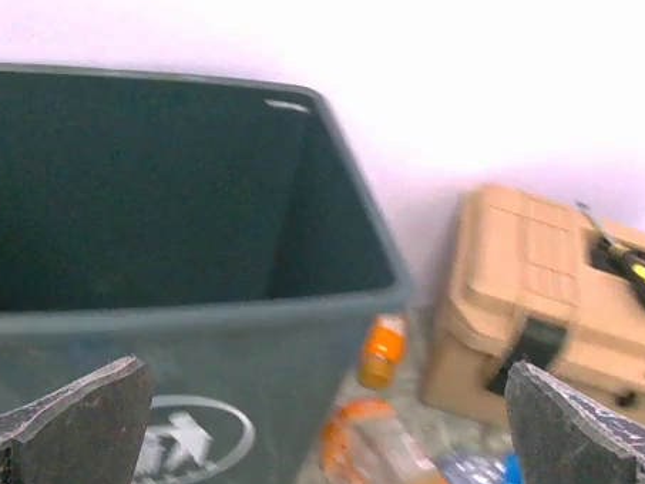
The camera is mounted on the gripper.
> What is the forward (approach-axis) distance from the jaw tips to the tall orange bottle located at (x=383, y=476)? Report lengths in mm. No need to be exact. Leave out the unit.
152
> Tell the distance of the fingers tips to the dark green bin located at (x=107, y=322). Report lengths in mm. No need to be exact. Leave out the unit.
211
> Based on this wrist cam shot, is the tall orange bottle located at (x=383, y=476) left of where the TCP is now?
No.
